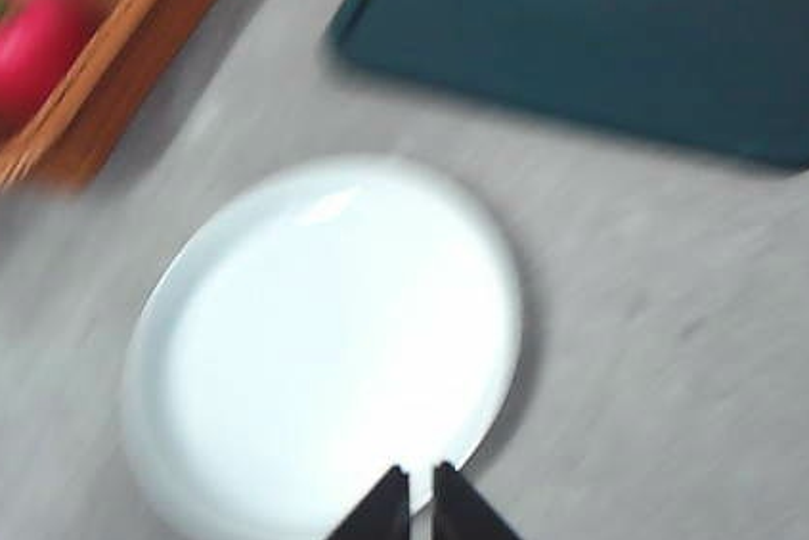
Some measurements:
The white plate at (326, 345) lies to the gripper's left.
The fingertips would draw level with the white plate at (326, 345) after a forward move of 25.8 cm.
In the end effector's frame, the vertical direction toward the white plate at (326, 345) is down.
